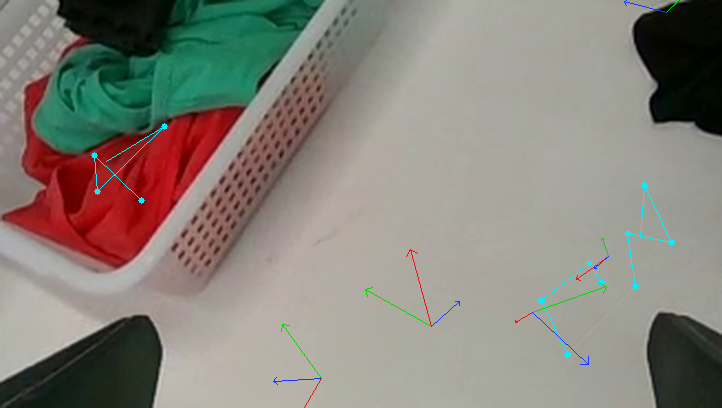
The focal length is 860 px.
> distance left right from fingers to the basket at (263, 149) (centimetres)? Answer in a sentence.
The side-to-side move that centers the gripper on the basket at (263, 149) is 9.4 centimetres left.
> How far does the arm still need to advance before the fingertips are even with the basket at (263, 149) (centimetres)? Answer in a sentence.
Along where the gripper points, the separation between its tips and the basket at (263, 149) is 32.4 centimetres.
